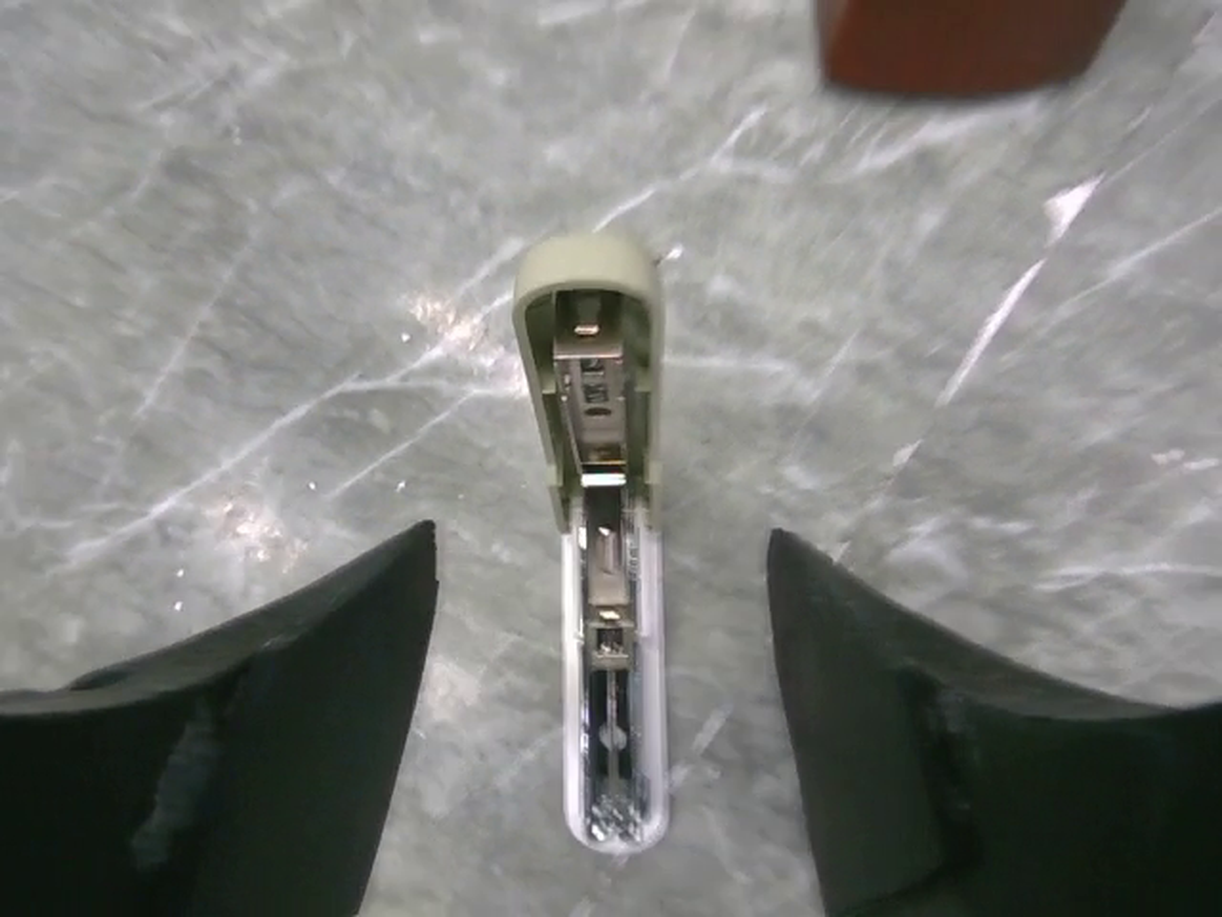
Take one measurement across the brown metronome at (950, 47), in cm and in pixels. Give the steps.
True size ~ 9.0 cm
Opposite edges: (821, 47), (1098, 47)
Size in pixels = 1098 - 821 = 277 px
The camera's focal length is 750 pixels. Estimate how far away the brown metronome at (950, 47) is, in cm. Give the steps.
Depth = focal length * true size / size in pixels = 750 * 9.0 / 277 = 24.4 cm
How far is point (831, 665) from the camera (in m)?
0.099
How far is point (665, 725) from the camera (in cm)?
23.2
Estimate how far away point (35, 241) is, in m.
0.262
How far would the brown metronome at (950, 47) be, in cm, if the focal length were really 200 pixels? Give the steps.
Depth = focal length * true size / size in pixels = 200 * 9.0 / 277 = 6.5 cm
